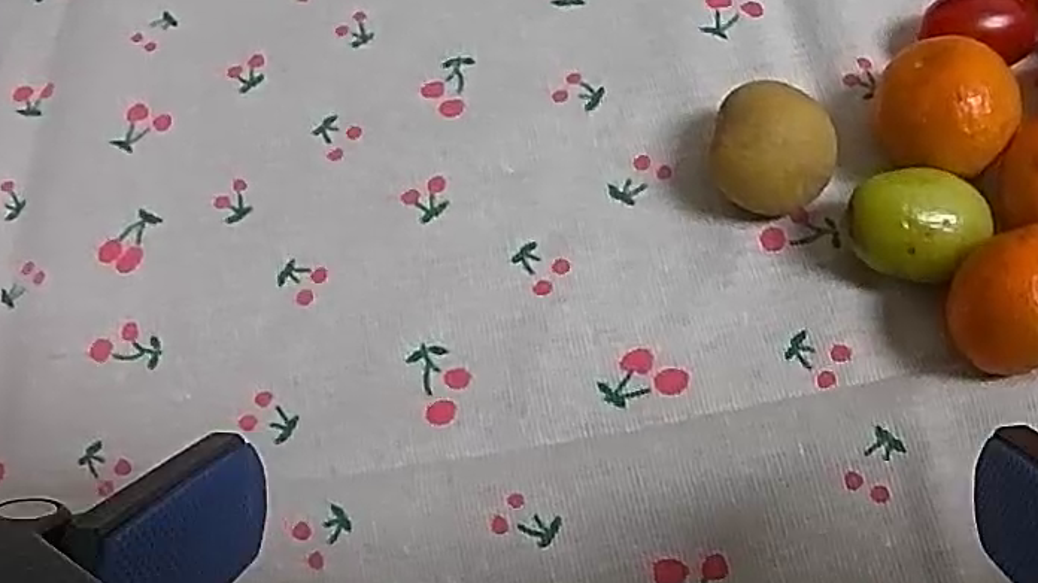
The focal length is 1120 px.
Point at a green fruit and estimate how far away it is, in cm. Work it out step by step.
Pixel: (914, 216)
Edge pixels: (920, 167), (920, 282)
Span in the image = 282 - 167 = 115 px
True span ~ 2.3 cm
Depth = focal length * true span / span in the image = 1120 * 2.3 / 115 = 22.4 cm
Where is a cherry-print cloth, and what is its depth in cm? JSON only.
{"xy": [351, 29], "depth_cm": 28.6}
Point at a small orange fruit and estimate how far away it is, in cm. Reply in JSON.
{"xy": [1022, 298], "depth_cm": 19.7}
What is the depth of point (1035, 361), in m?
0.20
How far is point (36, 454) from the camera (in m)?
0.22
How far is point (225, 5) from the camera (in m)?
0.29
